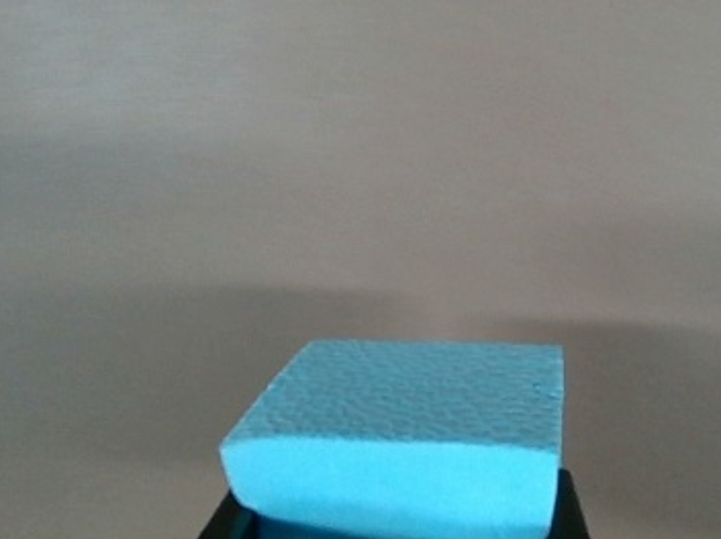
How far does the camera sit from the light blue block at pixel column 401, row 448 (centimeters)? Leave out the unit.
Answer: 13.1
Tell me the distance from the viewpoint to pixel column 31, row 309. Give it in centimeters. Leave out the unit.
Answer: 31.7
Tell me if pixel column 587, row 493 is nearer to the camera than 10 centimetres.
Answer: No
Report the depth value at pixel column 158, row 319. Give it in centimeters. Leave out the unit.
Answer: 30.8
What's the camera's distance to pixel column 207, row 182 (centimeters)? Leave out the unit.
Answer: 29.7
